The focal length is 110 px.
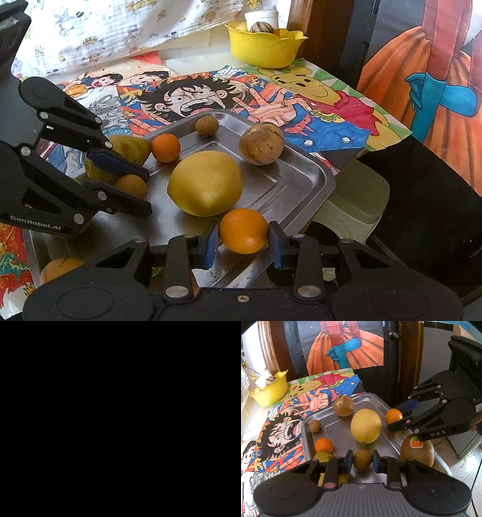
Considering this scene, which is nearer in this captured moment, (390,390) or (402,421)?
(402,421)

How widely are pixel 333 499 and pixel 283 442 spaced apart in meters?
0.25

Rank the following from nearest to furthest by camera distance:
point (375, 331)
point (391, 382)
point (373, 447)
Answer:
point (373, 447) < point (375, 331) < point (391, 382)

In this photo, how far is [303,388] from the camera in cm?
42.8

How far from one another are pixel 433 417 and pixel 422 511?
124 millimetres

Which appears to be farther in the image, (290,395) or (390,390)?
(390,390)

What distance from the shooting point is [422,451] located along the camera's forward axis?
0.420 feet

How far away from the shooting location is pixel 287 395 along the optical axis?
16.23 inches

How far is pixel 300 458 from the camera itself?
19.0 cm

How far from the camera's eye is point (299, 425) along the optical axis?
25.9 cm

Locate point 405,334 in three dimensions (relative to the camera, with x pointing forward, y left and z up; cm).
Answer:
(55.6, -31.3, 65.7)

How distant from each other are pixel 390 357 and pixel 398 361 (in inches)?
3.21

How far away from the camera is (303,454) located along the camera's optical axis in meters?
0.20

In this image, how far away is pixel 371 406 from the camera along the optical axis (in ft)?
0.90

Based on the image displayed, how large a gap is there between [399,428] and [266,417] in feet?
1.45

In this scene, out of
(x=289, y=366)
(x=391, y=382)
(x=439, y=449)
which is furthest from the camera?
(x=391, y=382)

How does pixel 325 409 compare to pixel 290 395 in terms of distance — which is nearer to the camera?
pixel 325 409

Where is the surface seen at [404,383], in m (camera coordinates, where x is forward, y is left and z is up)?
(0.850, -0.351, 0.351)

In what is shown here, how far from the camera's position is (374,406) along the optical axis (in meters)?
0.27

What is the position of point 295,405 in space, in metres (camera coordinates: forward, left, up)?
(0.315, 0.220, 0.064)

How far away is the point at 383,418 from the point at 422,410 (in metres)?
0.62

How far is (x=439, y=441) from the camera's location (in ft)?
2.58

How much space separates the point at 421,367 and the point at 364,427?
66.8 cm
